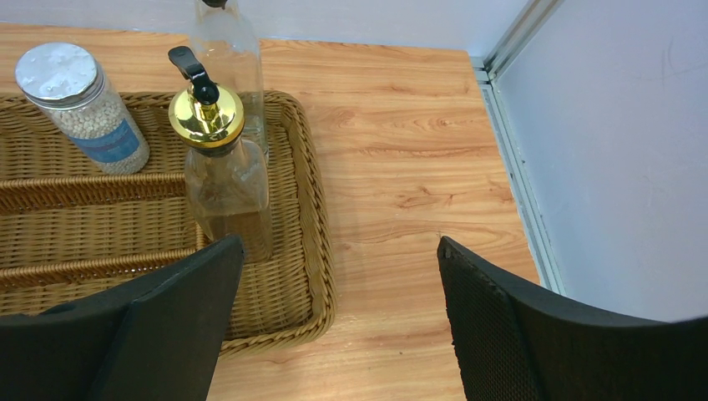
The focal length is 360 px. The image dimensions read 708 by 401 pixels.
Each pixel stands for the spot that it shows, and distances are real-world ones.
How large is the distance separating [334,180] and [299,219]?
7.6 centimetres

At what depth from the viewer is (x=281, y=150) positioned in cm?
47.1

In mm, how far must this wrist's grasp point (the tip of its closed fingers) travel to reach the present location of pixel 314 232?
244

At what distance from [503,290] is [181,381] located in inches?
3.53

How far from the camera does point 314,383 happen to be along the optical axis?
1.251 feet

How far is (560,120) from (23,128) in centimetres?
70.0

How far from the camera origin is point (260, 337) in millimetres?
332

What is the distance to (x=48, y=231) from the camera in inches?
14.86

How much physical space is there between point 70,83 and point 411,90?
433 mm

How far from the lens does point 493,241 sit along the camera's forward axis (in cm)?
49.4

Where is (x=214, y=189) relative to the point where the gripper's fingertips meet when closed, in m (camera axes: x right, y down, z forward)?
(-0.076, -0.025, 0.068)

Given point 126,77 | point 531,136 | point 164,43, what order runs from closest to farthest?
1. point 126,77
2. point 164,43
3. point 531,136

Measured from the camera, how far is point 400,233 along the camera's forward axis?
1.538ft

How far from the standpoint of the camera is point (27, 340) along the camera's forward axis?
0.05m

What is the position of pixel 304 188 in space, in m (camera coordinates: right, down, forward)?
(-0.055, -0.012, 0.426)

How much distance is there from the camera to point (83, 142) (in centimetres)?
33.8

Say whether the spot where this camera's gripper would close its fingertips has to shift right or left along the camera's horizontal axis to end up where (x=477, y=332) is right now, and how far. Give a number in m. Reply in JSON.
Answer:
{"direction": "right", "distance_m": 0.041}

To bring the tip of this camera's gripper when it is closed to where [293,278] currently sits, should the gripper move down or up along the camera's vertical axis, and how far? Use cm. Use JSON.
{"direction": "down", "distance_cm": 7.2}

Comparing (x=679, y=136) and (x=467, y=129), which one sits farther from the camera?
(x=467, y=129)

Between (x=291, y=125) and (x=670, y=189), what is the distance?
1.448 feet

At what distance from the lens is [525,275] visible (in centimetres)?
48.4

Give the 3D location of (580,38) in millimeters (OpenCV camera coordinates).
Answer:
(321, -224, 496)

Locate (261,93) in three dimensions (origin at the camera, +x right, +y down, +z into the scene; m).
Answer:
(-0.082, -0.095, 0.328)

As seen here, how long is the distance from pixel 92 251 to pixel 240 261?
0.33 m

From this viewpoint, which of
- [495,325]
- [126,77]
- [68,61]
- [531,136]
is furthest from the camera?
[531,136]

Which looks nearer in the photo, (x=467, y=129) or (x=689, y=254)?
(x=689, y=254)

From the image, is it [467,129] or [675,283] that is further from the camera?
[467,129]
